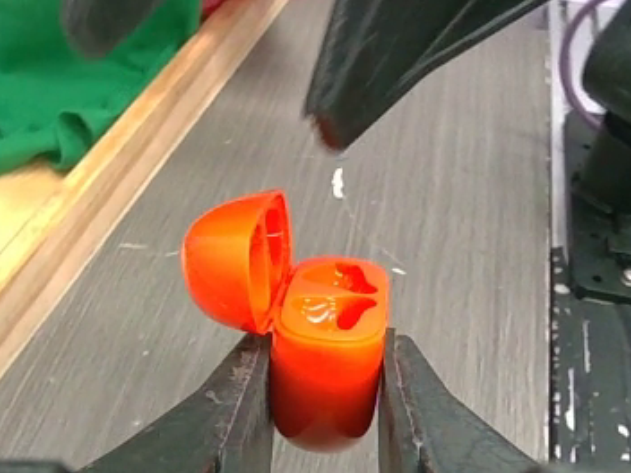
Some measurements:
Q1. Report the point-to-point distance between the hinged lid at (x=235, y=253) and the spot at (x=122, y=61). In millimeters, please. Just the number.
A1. 466

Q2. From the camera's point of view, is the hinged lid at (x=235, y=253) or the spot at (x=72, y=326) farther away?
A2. spot at (x=72, y=326)

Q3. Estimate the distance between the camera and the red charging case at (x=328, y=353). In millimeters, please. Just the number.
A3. 117

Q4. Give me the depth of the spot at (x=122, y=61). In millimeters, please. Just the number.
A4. 546

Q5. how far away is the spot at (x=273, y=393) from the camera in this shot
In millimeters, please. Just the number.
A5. 126

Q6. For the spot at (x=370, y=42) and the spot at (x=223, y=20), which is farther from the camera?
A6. spot at (x=223, y=20)

